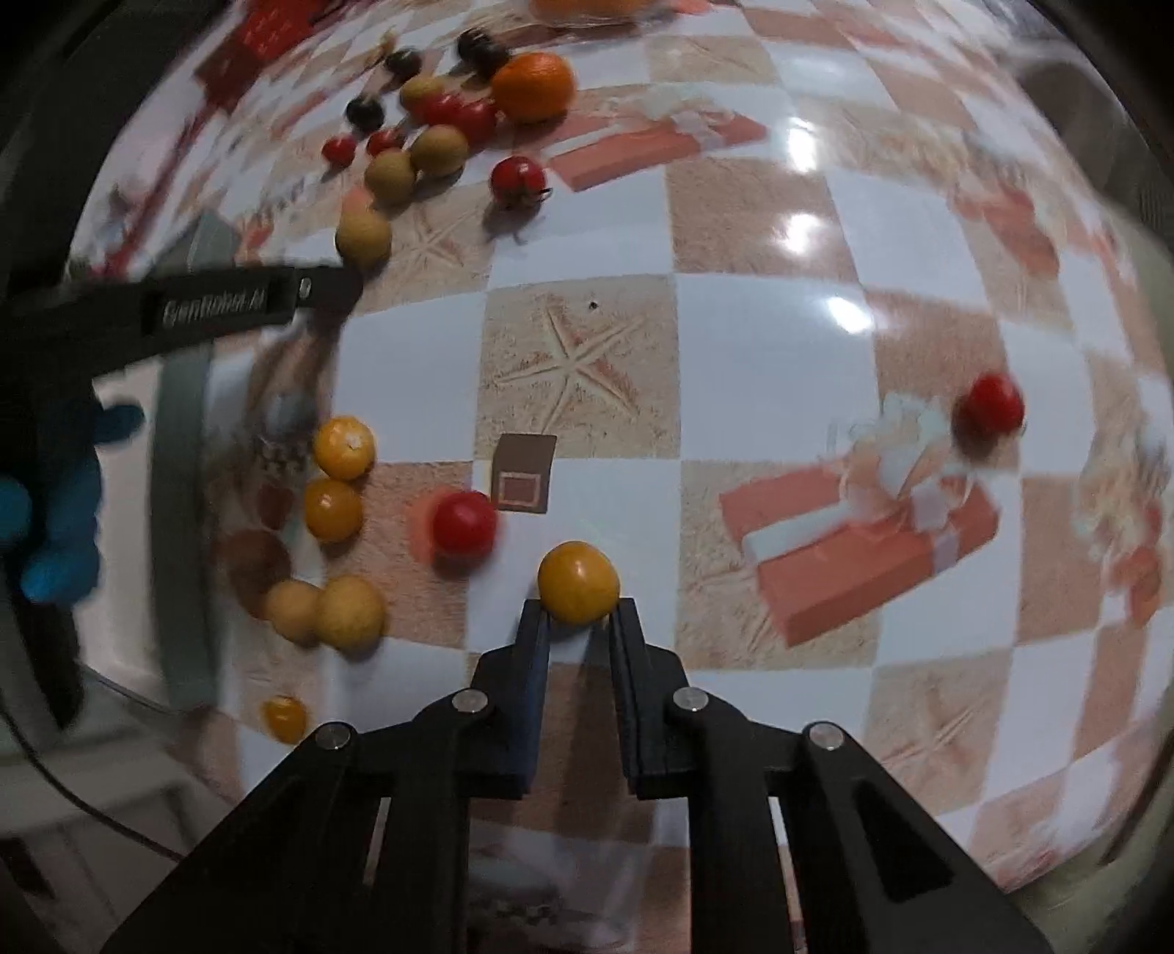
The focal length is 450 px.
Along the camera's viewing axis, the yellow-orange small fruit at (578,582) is 10.7 centimeters out.
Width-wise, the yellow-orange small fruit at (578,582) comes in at 2.0 centimeters.
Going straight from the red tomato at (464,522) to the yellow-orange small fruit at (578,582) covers 3.4 centimeters.
